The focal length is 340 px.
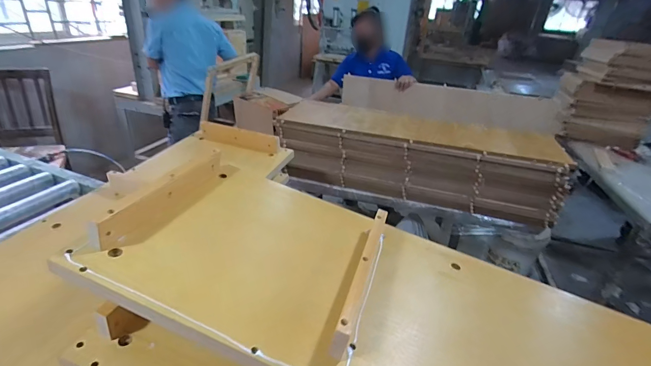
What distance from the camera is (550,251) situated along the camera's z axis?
7.533ft

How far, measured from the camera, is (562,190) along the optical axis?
3.966ft

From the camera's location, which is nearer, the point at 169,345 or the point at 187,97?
the point at 169,345

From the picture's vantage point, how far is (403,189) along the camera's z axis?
1407mm

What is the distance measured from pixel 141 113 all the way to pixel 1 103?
0.77 meters

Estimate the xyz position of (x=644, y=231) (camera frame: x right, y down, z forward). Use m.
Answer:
(1.231, 0.189, 1.301)

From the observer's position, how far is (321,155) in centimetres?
147.2

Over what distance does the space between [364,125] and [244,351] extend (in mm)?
1098

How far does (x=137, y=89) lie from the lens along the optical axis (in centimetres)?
247.0

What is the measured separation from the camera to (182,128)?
2086 millimetres

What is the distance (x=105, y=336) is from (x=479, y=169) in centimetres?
122.4

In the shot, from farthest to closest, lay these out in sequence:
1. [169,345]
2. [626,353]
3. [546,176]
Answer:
[546,176]
[626,353]
[169,345]

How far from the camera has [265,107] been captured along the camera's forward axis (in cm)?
177.1

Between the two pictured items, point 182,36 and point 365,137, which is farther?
point 182,36

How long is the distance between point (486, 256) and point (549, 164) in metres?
1.03

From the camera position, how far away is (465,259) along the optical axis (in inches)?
26.96

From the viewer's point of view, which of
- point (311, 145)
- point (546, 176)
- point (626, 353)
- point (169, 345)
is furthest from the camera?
point (311, 145)

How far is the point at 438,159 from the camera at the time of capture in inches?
51.00

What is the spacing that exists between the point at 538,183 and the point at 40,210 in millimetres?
1801

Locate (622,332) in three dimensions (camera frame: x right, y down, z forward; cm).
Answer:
(57.5, 29.0, 65.3)

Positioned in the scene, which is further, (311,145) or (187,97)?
(187,97)

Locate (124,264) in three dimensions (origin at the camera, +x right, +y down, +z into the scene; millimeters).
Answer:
(-302, 123, 507)

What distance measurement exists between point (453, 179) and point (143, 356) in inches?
45.85
